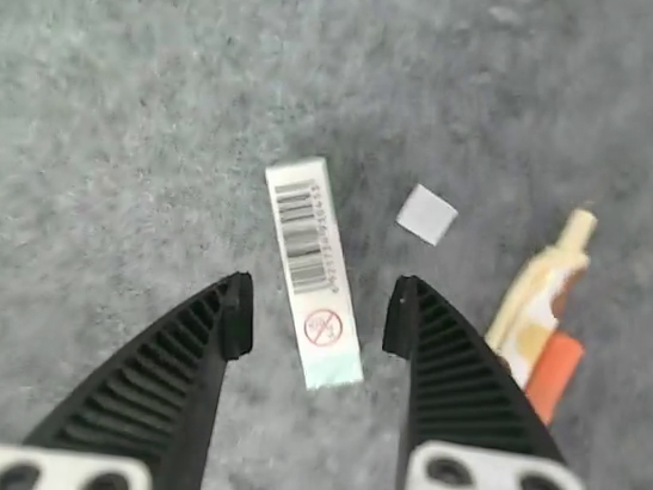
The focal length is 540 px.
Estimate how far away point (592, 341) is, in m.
0.154
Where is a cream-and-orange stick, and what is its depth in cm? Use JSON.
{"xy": [538, 316], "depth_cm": 14.5}
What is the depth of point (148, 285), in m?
0.158
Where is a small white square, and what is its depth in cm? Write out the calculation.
Location: (426, 214)
Edges: (405, 201), (447, 229)
Size in pixels = √((447 − 405)² + (229 − 201)²) = 50 px
Physical size ≈ 1.4 cm
Depth = focal length × physical size / size in pixels = 540 × 1.4 / 50 = 15.1 cm
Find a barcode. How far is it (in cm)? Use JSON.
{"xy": [310, 262], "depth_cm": 13.9}
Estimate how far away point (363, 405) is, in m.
0.160
